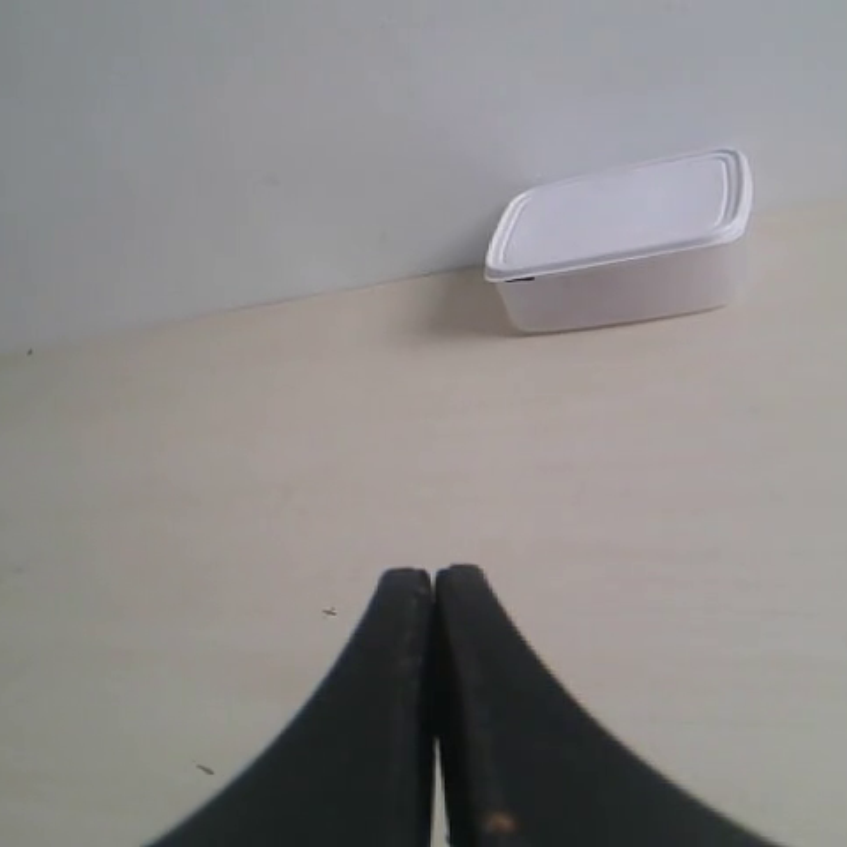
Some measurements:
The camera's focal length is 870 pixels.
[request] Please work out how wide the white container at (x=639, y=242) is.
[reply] Just about 0.181m.
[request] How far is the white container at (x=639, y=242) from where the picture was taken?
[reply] Around 0.598m.
